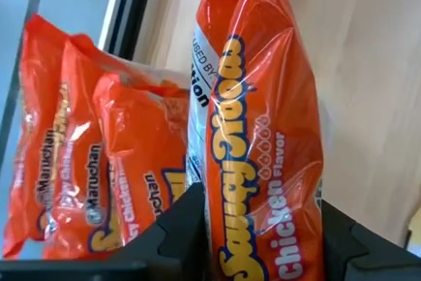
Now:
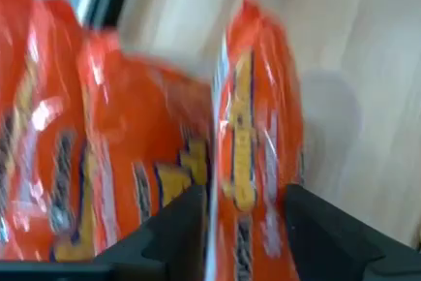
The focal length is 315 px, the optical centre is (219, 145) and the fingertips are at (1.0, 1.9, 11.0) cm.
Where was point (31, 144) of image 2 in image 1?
[68, 156]
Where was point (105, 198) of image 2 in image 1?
[124, 200]
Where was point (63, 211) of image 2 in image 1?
[95, 207]
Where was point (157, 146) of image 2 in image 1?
[162, 156]
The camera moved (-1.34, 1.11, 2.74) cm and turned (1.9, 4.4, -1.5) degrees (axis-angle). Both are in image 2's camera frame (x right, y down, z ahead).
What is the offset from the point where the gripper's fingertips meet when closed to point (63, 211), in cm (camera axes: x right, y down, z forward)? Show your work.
Same point in image 1: (95, 207)
Lens distortion: small
With the camera's turn undone = (95, 207) rotated by (-1.9, -4.4, 1.5) degrees = (63, 217)
Parallax in y = 217 − 211 = 6 px, too small to triangulate
Estimated depth ≈ 13.7 cm
Right of the camera = (x − centre x) × depth ÷ focal length = (63 − 219) × 13.7 ÷ 315 = -6.8 cm
Down from the camera = (y − centre y) × depth ÷ focal length = (211 − 145) × 13.7 ÷ 315 = 2.9 cm
From the fingertips = (right, down, depth) − fingertips = (-6.8, 2.9, 13.7) − (1.0, 1.9, 11.0) = (-7.8, 1.0, 2.7) cm
Would closing now pinch that exact spot? no
